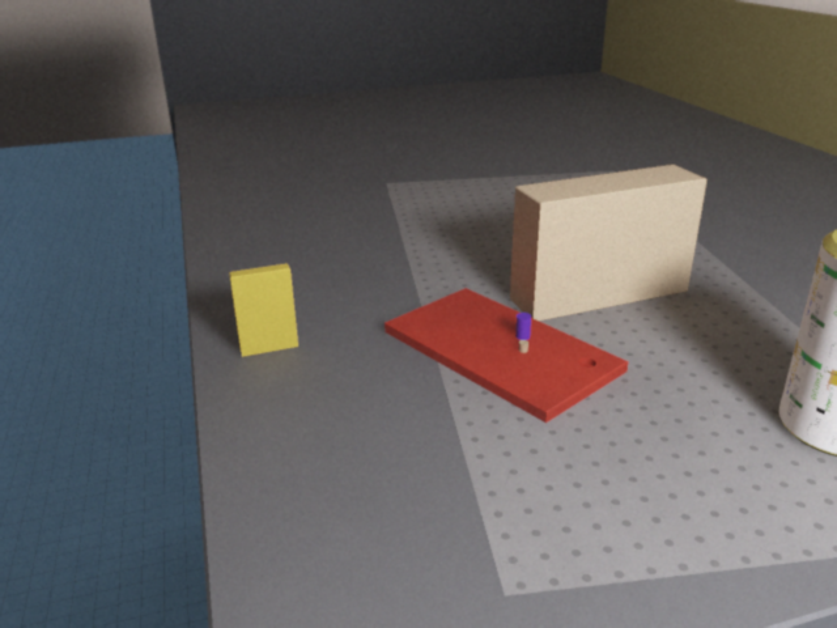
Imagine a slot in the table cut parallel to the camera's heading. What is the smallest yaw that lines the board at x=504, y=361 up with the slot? ~41°
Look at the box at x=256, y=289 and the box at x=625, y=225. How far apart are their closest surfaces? ~18cm
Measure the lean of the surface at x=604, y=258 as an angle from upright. ~0°
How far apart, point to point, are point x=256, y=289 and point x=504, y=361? ~18cm
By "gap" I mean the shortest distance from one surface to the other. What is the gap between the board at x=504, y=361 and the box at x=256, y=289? ~7cm
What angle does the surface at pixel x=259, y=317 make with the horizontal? ~90°
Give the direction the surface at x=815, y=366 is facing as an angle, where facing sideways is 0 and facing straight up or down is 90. ~0°
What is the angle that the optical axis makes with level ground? ~28°
